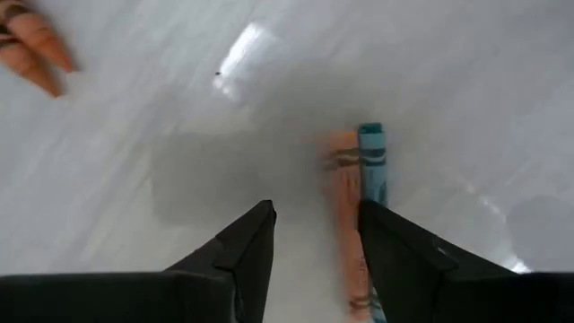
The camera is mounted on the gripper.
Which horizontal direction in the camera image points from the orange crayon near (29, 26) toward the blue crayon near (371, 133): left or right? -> right
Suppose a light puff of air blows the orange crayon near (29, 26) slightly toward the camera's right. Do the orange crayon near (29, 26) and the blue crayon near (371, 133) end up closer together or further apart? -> closer together
